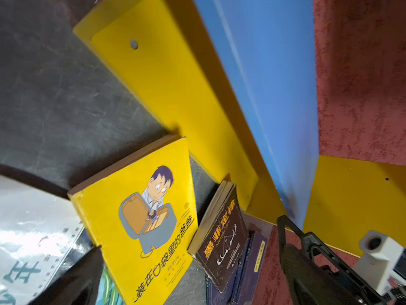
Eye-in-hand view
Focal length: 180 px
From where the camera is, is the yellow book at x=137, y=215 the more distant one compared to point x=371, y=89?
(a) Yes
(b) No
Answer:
b
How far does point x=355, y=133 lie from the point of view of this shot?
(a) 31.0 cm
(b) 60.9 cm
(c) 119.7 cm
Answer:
b
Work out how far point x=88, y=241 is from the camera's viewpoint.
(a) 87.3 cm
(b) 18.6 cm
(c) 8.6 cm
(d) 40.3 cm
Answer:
b
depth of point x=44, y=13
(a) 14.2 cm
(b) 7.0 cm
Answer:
a
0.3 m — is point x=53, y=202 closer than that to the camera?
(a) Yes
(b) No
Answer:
a
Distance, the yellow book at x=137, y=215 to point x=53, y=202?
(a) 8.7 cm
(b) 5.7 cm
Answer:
a
